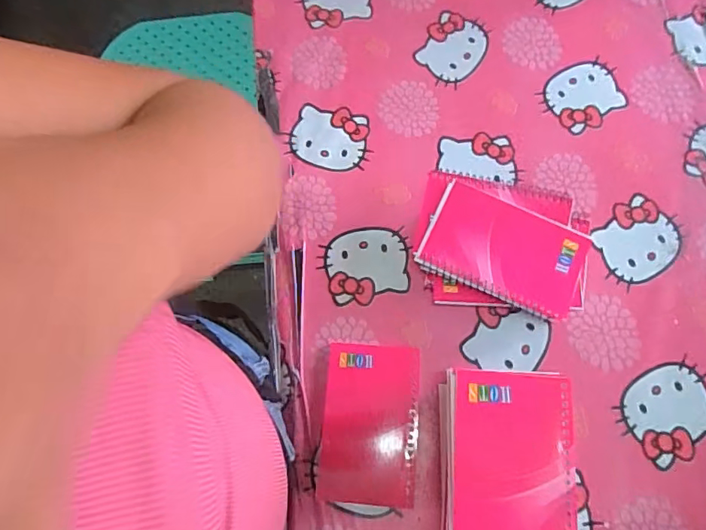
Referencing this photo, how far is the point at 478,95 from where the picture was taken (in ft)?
1.738

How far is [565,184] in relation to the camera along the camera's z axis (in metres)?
0.496

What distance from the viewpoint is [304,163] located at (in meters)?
0.510

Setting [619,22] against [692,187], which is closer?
[692,187]

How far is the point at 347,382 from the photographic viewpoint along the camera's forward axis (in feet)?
1.442

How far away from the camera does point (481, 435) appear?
1.145 feet

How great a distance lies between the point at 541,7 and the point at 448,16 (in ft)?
0.343

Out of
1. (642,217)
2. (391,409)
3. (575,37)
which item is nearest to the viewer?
(391,409)

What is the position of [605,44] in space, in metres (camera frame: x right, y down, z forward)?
(0.272, -0.237, 0.537)

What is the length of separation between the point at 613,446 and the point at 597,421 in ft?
0.074

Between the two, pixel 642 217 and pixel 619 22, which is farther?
pixel 619 22

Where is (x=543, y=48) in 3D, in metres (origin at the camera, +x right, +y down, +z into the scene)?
(0.206, -0.235, 0.541)

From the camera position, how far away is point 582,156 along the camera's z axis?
50.3 cm

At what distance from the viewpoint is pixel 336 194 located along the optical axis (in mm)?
501

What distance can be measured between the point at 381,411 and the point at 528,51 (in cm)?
41.0

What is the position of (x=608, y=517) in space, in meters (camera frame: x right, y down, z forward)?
(0.207, 0.205, 0.404)

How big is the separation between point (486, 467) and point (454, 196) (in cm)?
22.9

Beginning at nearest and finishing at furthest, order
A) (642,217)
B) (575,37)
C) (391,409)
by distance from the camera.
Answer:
(391,409) < (642,217) < (575,37)

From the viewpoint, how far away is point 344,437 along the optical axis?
0.427 metres

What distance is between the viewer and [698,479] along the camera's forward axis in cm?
41.1

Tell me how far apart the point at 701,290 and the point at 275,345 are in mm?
395

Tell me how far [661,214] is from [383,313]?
0.939 ft

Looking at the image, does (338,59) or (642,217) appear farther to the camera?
(338,59)
